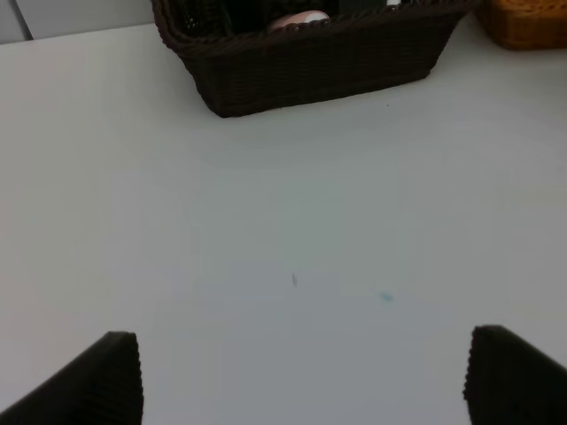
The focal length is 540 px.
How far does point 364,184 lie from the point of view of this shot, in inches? 17.7 in.
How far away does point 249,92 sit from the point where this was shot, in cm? 49.0 cm.
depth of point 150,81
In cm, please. 55.3 cm.
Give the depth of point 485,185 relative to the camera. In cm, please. 44.6 cm.
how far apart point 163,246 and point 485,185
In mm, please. 264 mm.
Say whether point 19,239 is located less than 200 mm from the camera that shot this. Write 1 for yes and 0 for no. 0
